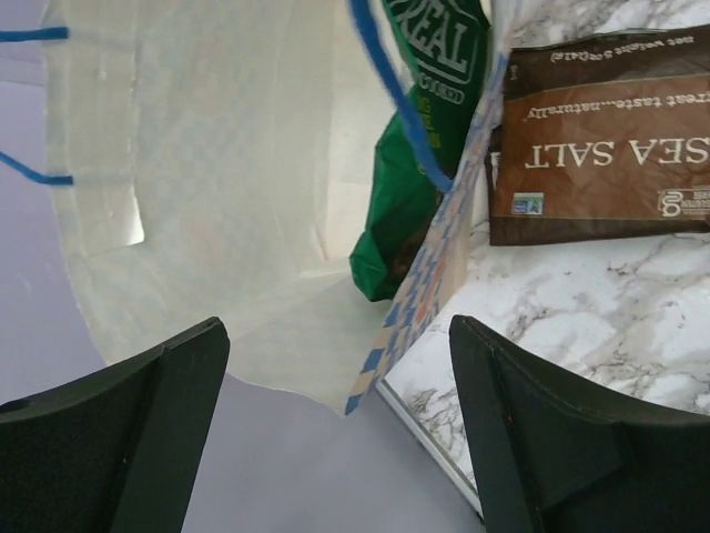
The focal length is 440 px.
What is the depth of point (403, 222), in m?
0.279
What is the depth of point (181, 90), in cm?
33.4
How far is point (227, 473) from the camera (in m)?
0.325
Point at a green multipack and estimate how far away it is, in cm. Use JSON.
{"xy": [381, 258], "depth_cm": 26.9}
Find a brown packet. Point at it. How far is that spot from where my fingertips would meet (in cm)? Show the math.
Where the fingertips would meet: at (337, 326), depth ≈ 14.9 cm
Brown packet: at (602, 136), depth ≈ 32.6 cm
Forward = object depth - fingertip depth = 32.6 - 14.9 = 17.7 cm
Right of the fingertips ≈ 19.2 cm
Down from the fingertips ≈ -12.2 cm
Straight-line distance = √(forward² + right² + down²) = √(17.7² + 19.2² + (-12.2)²) = 28.8 cm
